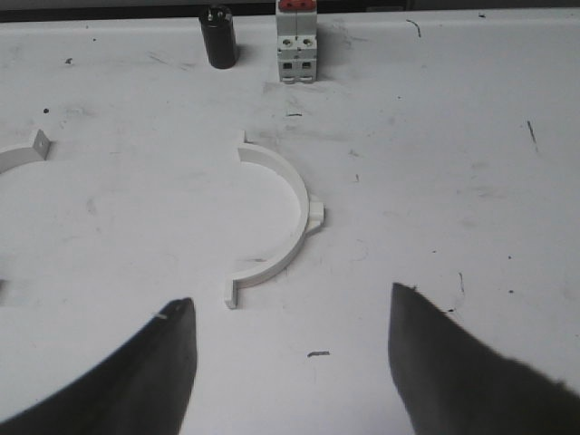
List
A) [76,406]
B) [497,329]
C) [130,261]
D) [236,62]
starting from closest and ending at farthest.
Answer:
[76,406] < [497,329] < [130,261] < [236,62]

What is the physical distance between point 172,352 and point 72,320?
272 mm

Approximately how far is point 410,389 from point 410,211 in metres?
0.271

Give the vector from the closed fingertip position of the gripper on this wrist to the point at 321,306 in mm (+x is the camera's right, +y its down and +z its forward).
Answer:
(22, 41, 211)

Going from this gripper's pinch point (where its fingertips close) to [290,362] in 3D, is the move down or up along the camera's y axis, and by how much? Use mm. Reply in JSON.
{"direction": "down", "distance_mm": 75}

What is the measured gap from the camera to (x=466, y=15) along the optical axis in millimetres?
465

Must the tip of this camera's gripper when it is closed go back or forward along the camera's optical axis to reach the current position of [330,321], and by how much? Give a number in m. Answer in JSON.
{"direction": "forward", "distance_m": 0.206}

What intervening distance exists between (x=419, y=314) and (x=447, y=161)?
311mm

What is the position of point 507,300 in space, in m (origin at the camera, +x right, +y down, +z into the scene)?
(0.159, 0.068, 0.326)

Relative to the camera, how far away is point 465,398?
7.4cm

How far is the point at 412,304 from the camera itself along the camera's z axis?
104mm

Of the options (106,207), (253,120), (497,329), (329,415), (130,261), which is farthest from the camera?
(253,120)

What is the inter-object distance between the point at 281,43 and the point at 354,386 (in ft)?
0.939

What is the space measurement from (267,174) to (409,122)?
13.7 centimetres

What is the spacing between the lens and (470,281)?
0.333m

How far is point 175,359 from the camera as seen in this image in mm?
97

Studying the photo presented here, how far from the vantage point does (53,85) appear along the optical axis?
43.7cm

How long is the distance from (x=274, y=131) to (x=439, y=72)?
172mm

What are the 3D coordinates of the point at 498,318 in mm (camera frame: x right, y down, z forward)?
(151, 79, 320)

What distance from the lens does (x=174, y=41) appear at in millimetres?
462

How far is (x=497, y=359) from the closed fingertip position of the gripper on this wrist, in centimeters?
5.0

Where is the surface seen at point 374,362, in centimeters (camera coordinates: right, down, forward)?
(6.0, 10.7, 30.8)

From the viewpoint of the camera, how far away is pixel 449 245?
0.347 meters

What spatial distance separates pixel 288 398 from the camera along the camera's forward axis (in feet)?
0.982

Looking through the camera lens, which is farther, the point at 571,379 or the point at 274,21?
the point at 274,21

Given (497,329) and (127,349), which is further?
(497,329)

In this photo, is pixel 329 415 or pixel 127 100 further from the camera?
pixel 127 100
